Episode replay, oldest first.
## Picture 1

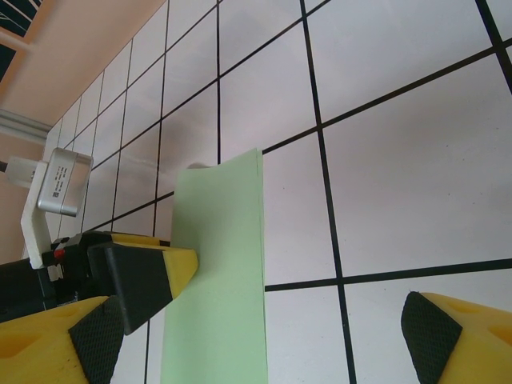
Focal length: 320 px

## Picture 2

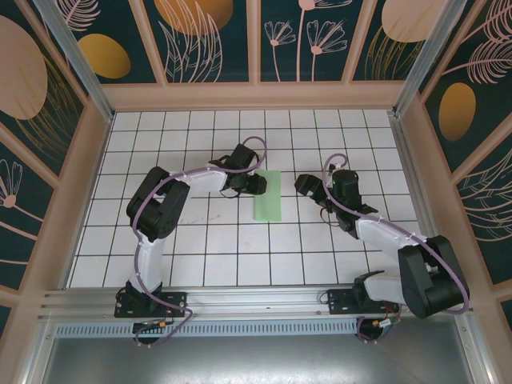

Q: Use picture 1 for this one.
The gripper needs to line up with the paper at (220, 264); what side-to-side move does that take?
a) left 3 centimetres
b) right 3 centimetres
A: a
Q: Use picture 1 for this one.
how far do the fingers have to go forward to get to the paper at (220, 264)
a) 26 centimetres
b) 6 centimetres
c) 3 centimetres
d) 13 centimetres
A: d
